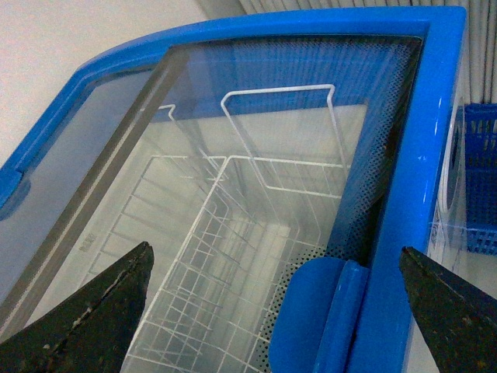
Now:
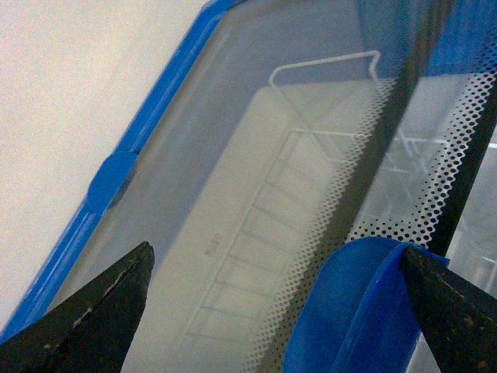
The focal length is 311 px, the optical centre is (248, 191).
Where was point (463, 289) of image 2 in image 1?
on the gripper
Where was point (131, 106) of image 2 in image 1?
[17, 137]
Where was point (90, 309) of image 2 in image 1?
on the gripper
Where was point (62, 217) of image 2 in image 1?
out of view
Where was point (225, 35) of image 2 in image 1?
[92, 89]
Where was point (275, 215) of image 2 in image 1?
[143, 220]
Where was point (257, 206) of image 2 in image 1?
[126, 213]
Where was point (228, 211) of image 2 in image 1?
[100, 216]
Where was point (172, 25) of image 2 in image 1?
[54, 79]
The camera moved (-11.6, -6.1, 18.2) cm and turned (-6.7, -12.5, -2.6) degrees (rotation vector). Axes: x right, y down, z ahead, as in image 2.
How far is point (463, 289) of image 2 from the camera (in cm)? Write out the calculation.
Same point in image 1: it moves with the camera, so can't triangulate
Depth by eye ~ 7.7 cm
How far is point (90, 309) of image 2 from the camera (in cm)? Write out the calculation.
Same point in image 1: it moves with the camera, so can't triangulate
Depth by eye ~ 6.8 cm
